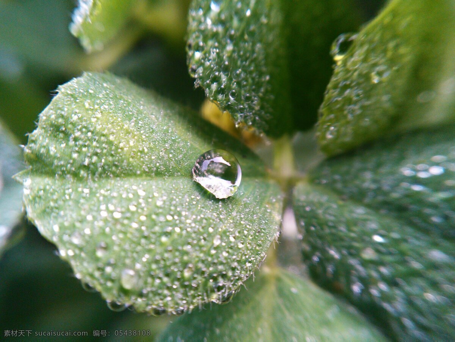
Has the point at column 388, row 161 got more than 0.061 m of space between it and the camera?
nope

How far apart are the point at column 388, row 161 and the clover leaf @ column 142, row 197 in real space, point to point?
0.017 m

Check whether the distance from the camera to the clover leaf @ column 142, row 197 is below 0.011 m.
nope

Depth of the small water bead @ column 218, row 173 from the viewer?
0.028 m

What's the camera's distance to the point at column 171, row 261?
0.024 m

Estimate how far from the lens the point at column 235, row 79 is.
0.028 m

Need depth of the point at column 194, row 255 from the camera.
0.024 m

